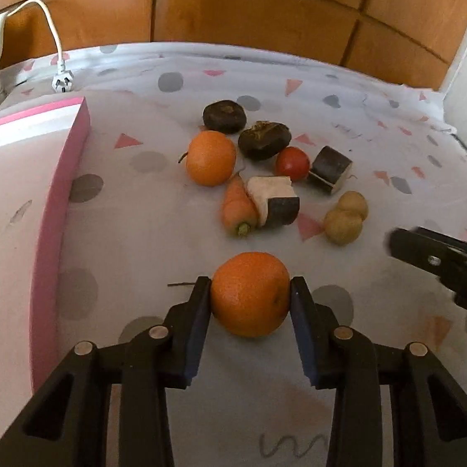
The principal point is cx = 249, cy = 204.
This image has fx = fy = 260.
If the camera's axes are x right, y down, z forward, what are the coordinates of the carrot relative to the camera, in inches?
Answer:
-0.2, -0.1, 6.1
